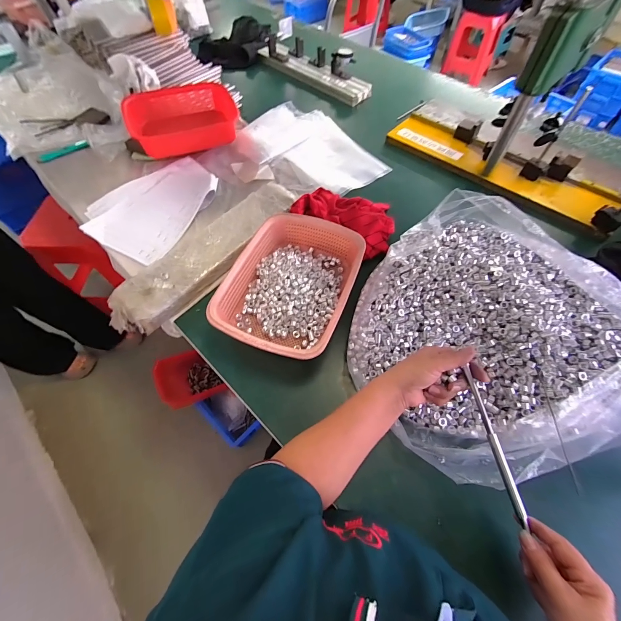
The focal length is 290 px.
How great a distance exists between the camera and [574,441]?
403 millimetres

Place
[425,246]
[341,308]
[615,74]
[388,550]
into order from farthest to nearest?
[615,74] > [425,246] > [341,308] > [388,550]

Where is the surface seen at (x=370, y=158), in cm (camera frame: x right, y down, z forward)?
(16.5, -41.8, 80.6)

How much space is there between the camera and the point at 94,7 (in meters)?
0.912

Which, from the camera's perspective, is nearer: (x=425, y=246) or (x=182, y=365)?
(x=425, y=246)

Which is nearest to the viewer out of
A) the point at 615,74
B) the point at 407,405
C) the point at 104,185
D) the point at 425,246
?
the point at 407,405

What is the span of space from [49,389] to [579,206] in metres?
1.874

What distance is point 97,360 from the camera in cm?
126.8

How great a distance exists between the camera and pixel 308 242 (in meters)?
0.645

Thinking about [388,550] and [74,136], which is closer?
[388,550]

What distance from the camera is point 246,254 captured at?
570 millimetres

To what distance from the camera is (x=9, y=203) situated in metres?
1.516

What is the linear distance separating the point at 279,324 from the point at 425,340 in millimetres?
265

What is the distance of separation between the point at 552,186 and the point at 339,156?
536 mm

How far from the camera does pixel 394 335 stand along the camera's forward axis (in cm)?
51.8

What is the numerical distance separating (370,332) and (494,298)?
22.8cm

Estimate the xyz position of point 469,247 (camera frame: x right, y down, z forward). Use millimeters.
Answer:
(306, -122, 565)

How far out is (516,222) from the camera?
0.479 metres

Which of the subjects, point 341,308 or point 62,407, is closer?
point 341,308

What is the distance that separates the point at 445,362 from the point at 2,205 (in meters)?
2.143

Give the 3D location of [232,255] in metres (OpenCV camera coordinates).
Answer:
(-0.163, -0.115, 0.613)

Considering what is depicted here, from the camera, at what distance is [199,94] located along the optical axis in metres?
0.937

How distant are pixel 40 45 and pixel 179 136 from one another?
853 mm
